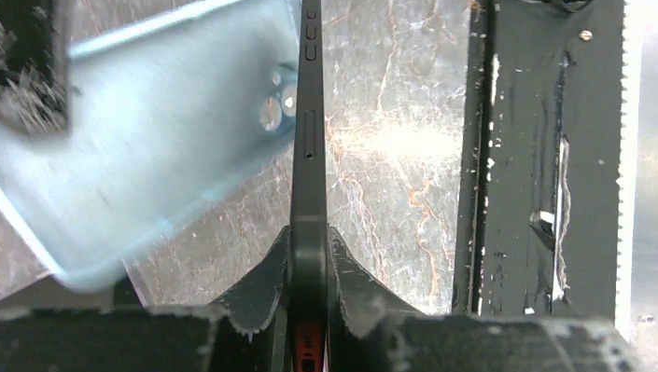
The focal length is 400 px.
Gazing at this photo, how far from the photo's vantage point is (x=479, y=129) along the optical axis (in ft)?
1.15

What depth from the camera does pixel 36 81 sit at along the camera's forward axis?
0.372 feet

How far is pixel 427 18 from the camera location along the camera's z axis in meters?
0.35

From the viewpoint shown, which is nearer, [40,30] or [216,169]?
[40,30]

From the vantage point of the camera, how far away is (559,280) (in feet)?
1.11

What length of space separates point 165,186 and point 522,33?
13.10 inches

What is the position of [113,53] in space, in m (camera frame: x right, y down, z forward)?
(-0.075, -0.046, 0.136)

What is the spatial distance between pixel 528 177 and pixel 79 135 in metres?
0.33

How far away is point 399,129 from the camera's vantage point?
34.6 cm

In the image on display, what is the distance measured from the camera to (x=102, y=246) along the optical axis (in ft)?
0.49

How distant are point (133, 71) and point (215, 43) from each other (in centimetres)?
3.6

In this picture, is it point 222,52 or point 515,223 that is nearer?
point 222,52

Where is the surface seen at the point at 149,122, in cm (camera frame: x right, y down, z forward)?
(-6.9, -2.4, 15.1)

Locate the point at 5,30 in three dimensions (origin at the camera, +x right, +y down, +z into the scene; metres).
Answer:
(-0.086, -0.041, 0.103)

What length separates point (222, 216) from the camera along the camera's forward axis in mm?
334

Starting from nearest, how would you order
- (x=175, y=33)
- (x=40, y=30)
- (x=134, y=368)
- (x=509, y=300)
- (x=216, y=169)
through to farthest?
(x=134, y=368) → (x=40, y=30) → (x=175, y=33) → (x=216, y=169) → (x=509, y=300)

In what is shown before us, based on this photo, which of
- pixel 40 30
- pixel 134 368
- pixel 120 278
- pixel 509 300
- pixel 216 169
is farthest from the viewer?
pixel 509 300

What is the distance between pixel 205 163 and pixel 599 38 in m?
0.36

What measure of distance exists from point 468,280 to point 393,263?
65 mm

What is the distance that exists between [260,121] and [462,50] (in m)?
0.24

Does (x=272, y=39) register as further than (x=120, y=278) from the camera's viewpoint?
No

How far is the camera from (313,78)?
4.58 inches

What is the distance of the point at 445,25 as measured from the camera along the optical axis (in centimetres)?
35.5
